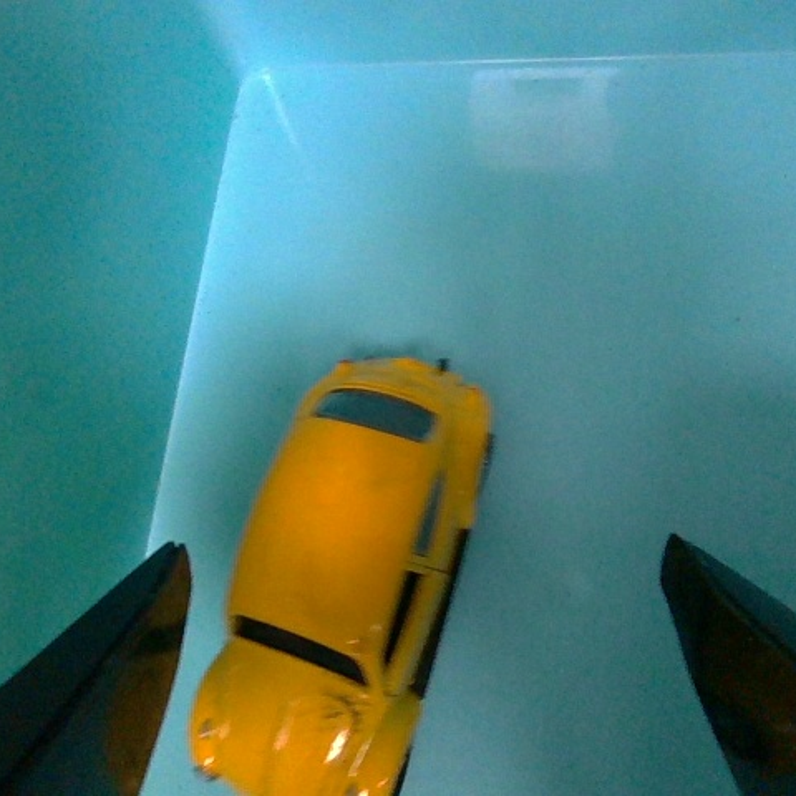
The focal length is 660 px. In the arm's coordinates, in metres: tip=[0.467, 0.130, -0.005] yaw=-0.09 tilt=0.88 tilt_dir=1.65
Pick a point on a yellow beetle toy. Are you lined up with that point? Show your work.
Yellow beetle toy: pixel (349, 589)
Spot straight below the gripper: (427, 565)
Gap right in the picture ≈ -0.015 m
Gap up in the picture ≈ -0.004 m
Picture right, in the arm's axes = (cos(yaw), sin(yaw)) = (cos(-0.09), sin(-0.09)) = (0.996, -0.090)
Picture up, in the arm's axes = (-sin(yaw), cos(yaw)) = (0.090, 0.996)
Move = gap right · picture right + gap up · picture up = -0.015 · (0.996, -0.090) + (-0.004) · (0.090, 0.996) = (-0.015, -0.003) m
Goal = tip + move = (0.467, 0.130) + (-0.015, -0.003) = (0.452, 0.127) m
Distance to move = √((-0.015)² + (-0.003)²) = 0.015 m
Lined up (within 0.02 m)? 0.015 < 0.02, so yes
